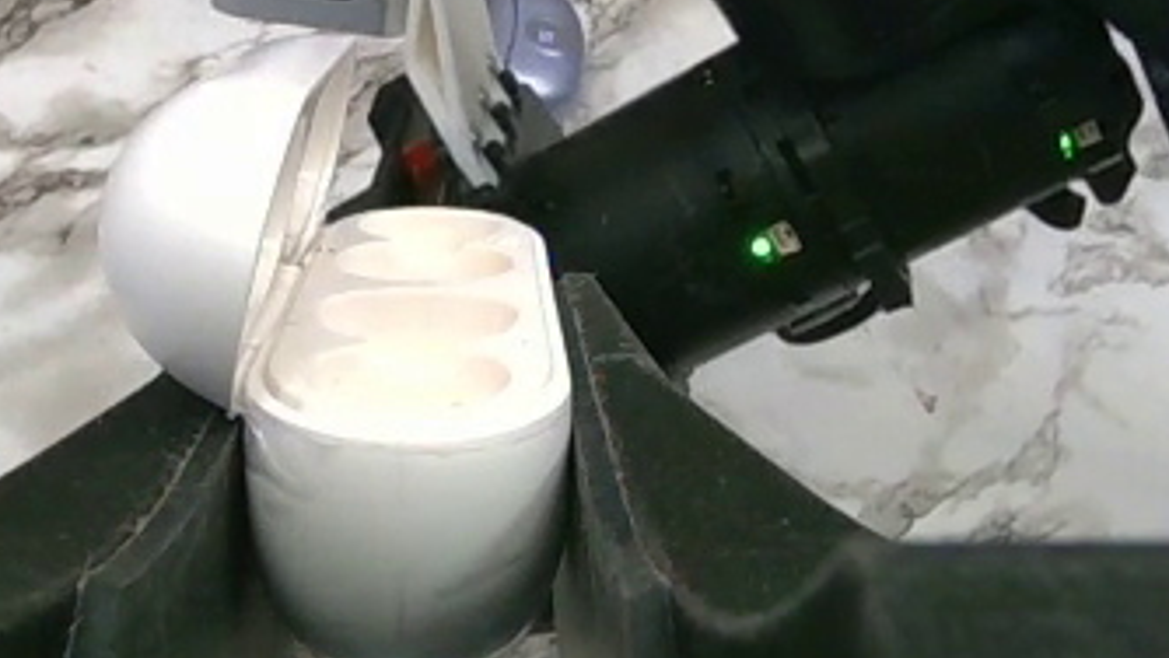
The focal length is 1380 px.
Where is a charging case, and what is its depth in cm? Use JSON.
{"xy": [383, 348], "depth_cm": 10.3}
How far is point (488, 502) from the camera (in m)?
0.09
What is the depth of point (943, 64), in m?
0.24
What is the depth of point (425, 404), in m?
0.09
